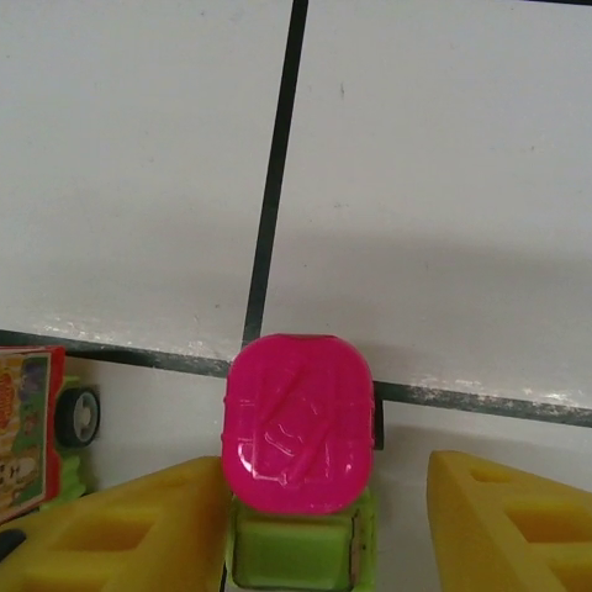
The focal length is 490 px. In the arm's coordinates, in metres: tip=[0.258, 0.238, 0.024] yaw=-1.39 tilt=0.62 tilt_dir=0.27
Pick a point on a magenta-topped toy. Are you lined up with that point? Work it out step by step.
Magenta-topped toy: at (296, 423)
Where the gripper would land, going straight down: (327, 480)
Error right in the picture ≈ -0.004 m
Error up in the picture ≈ 0.013 m
Picture right, in the arm's axes = (cos(yaw), sin(yaw)) = (cos(-1.39), sin(-1.39)) = (0.180, -0.984)
Picture up, in the arm's axes = (-sin(yaw), cos(yaw)) = (0.984, 0.180)
Move = error right × picture right + error up × picture up = -0.004 × (0.180, -0.984) + 0.013 × (0.984, 0.180) = (0.012, 0.006) m
Goal = tip + move = (0.258, 0.238) + (0.012, 0.006) = (0.270, 0.244) m
Distance to move = √(0.012² + 0.006²) = 0.013 m
Lined up (within 0.02 m)? 0.013 < 0.02, so yes
